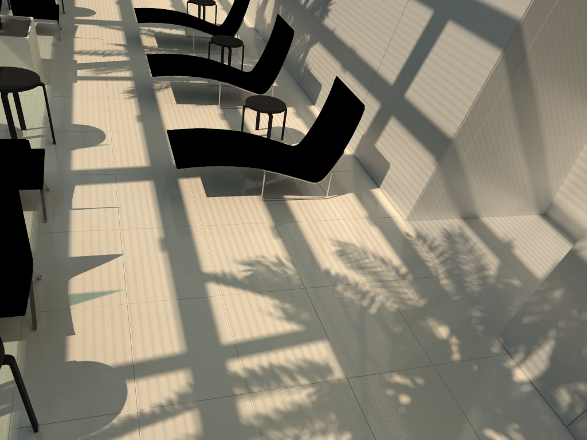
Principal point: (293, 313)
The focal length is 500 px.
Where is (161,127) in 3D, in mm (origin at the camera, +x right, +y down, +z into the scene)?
(-1826, -2576, 6936)

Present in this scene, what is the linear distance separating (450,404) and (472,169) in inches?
121

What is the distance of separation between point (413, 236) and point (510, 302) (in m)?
1.32

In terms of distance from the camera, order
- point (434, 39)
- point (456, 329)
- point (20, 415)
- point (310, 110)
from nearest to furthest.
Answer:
point (20, 415) < point (456, 329) < point (434, 39) < point (310, 110)

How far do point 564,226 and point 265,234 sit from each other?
12.9 ft

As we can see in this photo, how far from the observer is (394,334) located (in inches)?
179

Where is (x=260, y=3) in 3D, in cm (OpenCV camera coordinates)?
(-72, -681, 1098)

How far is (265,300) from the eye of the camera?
4.64 meters

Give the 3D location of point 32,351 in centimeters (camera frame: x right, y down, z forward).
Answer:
(-200, 30, 383)

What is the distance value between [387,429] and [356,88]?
5.38 metres

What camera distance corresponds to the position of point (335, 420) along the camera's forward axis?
377 centimetres

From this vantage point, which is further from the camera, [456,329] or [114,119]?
[114,119]

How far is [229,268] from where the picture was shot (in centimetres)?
490

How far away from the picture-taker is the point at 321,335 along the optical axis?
14.5 feet

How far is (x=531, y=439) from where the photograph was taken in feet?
12.8

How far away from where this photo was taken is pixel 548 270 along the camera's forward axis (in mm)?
5706

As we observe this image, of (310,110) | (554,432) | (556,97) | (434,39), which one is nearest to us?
(554,432)

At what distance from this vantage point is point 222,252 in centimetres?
507

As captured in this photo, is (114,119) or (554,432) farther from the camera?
(114,119)

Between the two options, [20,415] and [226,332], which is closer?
[20,415]

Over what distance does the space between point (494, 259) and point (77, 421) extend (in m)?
4.62

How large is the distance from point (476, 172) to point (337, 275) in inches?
88.0

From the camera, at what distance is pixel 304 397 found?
12.7 feet
